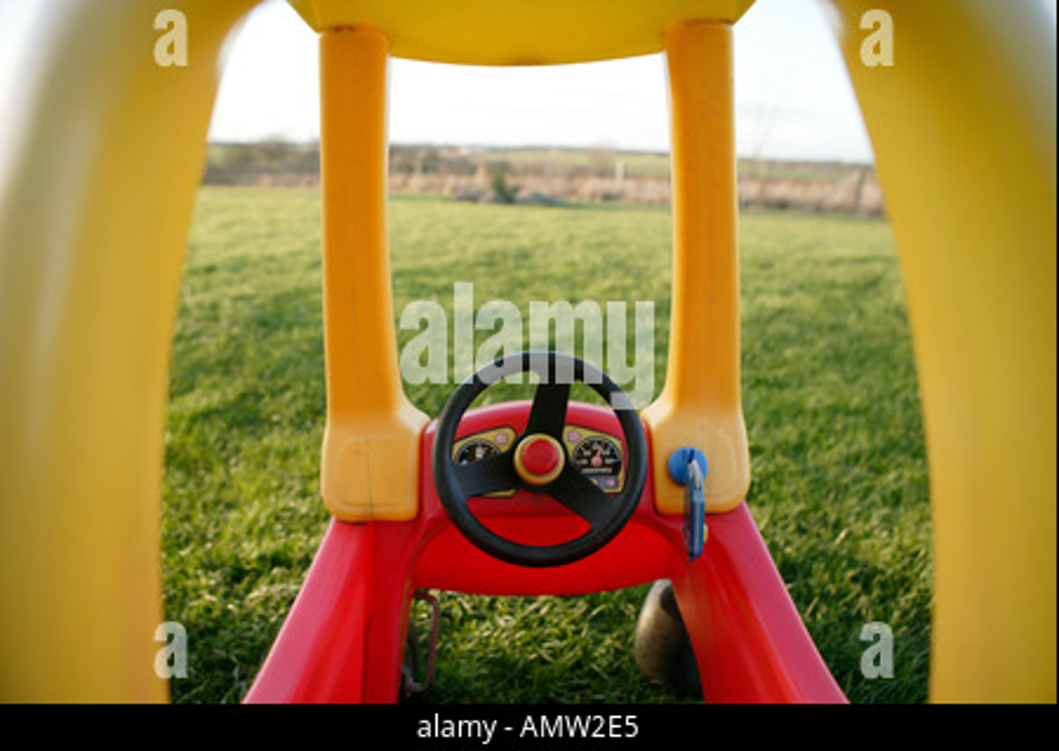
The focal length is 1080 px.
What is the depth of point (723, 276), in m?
0.845
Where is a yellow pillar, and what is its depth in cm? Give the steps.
Pixel: (704, 271)
Endpoints: (704, 22), (709, 507)
Span in the image = √((709 - 704)² + (507 - 22)²) = 485 px
Physical span ≈ 38.0 cm
Distance from the camera = focal length · physical span / span in the image = 1080 · 38.0 / 485 = 84.6 cm
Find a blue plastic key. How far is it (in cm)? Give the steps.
Pixel: (695, 495)
Endpoints: (685, 448), (697, 556)
Span in the image = √((697 - 685)² + (556 - 448)²) = 109 px
Physical span ≈ 8.3 cm
Distance from the camera = focal length · physical span / span in the image = 1080 · 8.3 / 109 = 82.2 cm
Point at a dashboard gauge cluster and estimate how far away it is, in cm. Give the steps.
Pixel: (577, 446)
Endpoints: (457, 443), (622, 460)
Span in the image = √((622 - 457)² + (460 - 443)²) = 166 px
Physical span ≈ 12.9 cm
Distance from the camera = focal length · physical span / span in the image = 1080 · 12.9 / 166 = 83.9 cm
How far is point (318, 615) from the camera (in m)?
0.765
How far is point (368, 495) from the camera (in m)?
0.840
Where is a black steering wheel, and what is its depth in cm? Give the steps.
Pixel: (540, 460)
Endpoints: (436, 429), (641, 490)
Span in the image = √((641 - 436)² + (490 - 429)²) = 214 px
Physical span ≈ 15.9 cm
Distance from the camera = focal length · physical span / span in the image = 1080 · 15.9 / 214 = 80.2 cm
